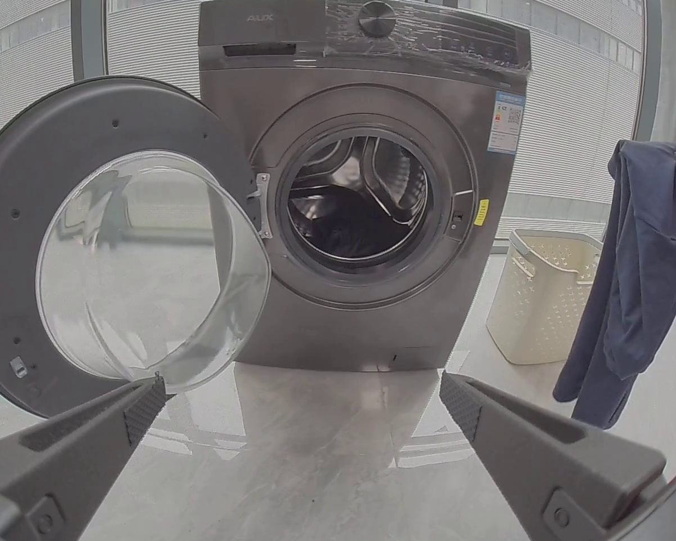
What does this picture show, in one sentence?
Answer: It shows a gripper's view of an open front-loading washing machine, with a cream basket and dark blue fabric off to the right.
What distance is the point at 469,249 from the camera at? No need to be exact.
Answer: 60cm
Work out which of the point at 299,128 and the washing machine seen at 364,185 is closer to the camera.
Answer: the point at 299,128
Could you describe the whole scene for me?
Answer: A dark grey front-loading washing machine stands on a shiny, pale floor with its round door swung open to the left and some dark fabric inside the drum. To the right are a cream-coloured basket with small holes and a hanging piece of dark blue fabric, with windows behind. Two dark gripper fingers reach in from the bottom corners.
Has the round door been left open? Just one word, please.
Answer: Yes
